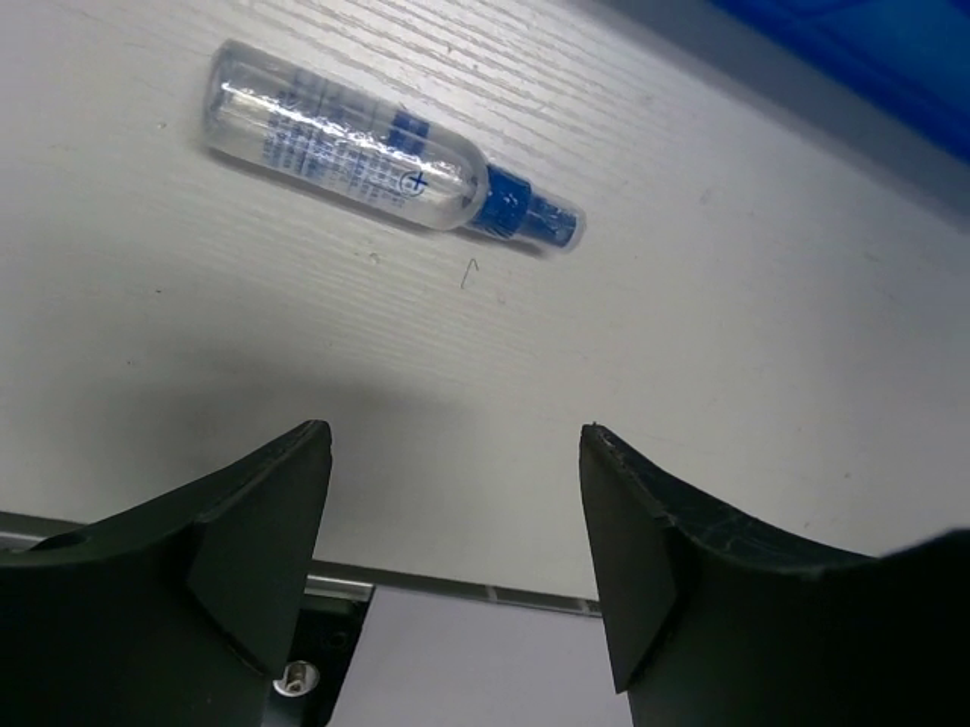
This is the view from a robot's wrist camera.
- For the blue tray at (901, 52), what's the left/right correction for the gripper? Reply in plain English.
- Relative to the jaws, the side-to-side position of the blue tray at (901, 52) is 15.8 centimetres right.
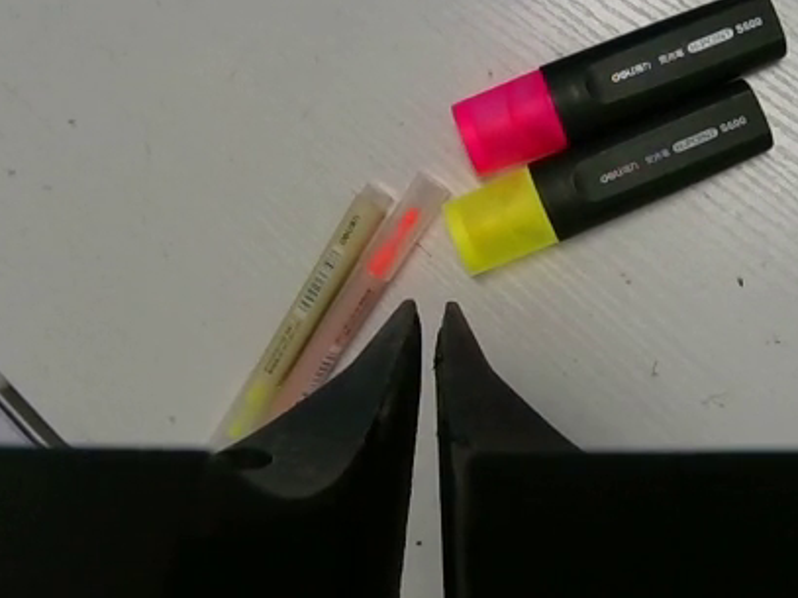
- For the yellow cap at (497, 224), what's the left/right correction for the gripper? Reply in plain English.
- Relative to the jaws, the side-to-side position of the yellow cap at (497, 224) is 1.7 centimetres right.
